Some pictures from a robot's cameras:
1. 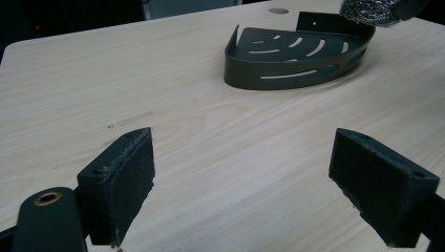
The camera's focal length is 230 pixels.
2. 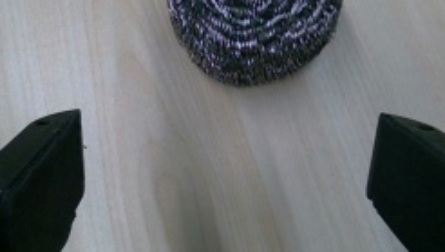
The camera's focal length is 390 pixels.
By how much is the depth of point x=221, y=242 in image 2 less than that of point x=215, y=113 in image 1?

12.6 cm

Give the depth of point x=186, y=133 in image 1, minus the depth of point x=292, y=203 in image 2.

9.9 cm

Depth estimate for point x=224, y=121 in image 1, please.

approximately 26.3 cm

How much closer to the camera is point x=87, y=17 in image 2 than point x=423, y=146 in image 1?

7.6 cm

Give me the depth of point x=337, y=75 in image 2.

approximately 15.8 cm

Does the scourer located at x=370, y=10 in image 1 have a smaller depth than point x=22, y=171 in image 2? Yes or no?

no

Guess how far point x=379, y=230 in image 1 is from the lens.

approximately 7.5 cm

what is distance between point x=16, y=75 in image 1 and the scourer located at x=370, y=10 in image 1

approximately 46.3 cm

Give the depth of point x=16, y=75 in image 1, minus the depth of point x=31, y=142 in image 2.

25.5 cm

